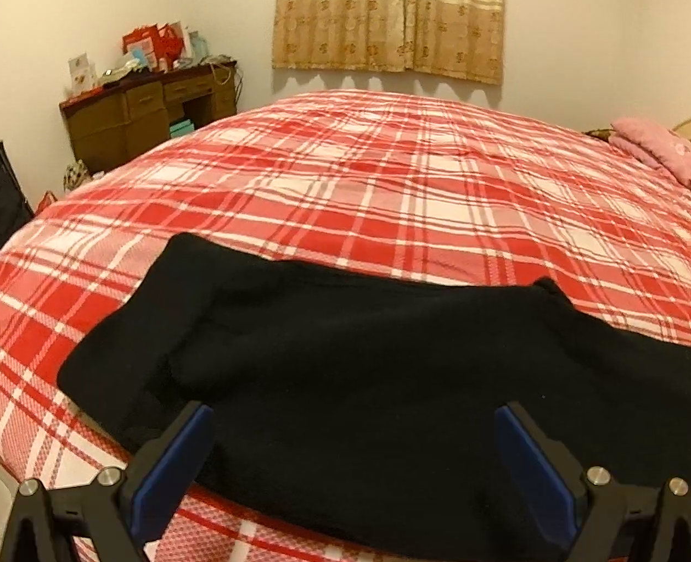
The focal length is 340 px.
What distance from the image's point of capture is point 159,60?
129.2 centimetres

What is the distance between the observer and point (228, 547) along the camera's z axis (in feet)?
0.314

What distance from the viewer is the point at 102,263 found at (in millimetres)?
195

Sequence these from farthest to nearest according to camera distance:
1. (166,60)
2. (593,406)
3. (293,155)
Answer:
(166,60) > (293,155) > (593,406)

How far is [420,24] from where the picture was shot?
138.5 centimetres

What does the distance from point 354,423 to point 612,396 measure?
14.1 cm

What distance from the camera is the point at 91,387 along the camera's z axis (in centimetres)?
11.6

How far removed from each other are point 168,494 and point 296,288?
0.129m

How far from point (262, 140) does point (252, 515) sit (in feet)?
1.462

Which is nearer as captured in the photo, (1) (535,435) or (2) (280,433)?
(1) (535,435)

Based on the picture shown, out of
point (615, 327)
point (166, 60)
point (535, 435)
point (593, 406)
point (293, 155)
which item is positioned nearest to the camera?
point (535, 435)

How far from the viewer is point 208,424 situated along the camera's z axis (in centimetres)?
9.9

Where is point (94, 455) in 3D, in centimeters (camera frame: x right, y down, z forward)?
(-11.3, 7.4, 10.4)

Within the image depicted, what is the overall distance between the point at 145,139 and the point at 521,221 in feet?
5.109

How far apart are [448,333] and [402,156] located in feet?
1.061

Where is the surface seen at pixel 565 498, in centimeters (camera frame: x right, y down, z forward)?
(5.1, 4.9, 5.3)

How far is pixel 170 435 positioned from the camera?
8.0cm

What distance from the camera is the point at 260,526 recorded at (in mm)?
105

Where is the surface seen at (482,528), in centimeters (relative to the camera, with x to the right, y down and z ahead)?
(5.2, 9.3, 9.5)

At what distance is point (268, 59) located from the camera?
1.660 metres

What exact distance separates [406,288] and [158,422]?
14.5 centimetres
